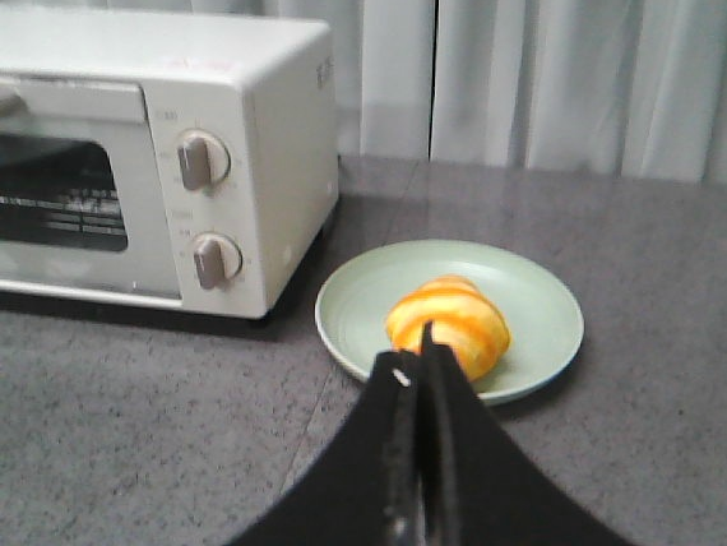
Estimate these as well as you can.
the plate @ (542, 304) left or right of hand:
right
the plate @ (542, 304) forward offset from the jaw tips along the gripper's axis (millimetres):
345
